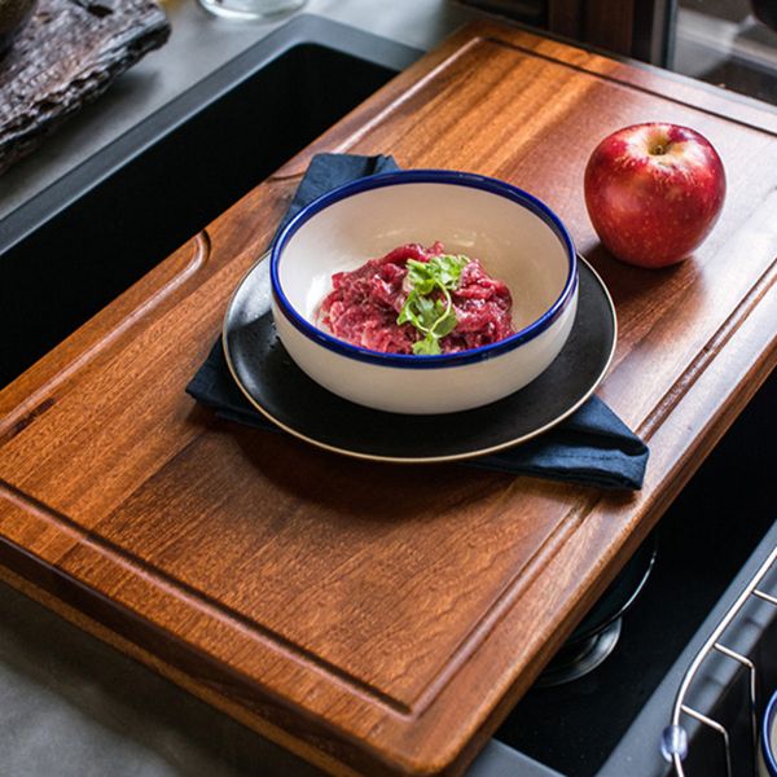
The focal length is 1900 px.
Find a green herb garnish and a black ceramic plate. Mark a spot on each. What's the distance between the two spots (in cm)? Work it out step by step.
Green herb garnish: pixel (431, 306), depth: about 97.3 cm
Black ceramic plate: pixel (402, 429), depth: about 96.3 cm
Gap in the image plane: about 6.5 cm
Depth gap = 97.3 - 96.3 = 1.0 cm
Total distance = sqrt(gap in the image plane^2 + depth gap^2) = sqrt(6.5^2 + 1.0^2) = 6.6 cm
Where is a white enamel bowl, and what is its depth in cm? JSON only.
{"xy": [426, 222], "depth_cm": 106.0}
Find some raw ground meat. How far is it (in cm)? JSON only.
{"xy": [387, 294], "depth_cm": 98.9}
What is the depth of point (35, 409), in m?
1.012
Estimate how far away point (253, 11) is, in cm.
136.1
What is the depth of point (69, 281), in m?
1.200
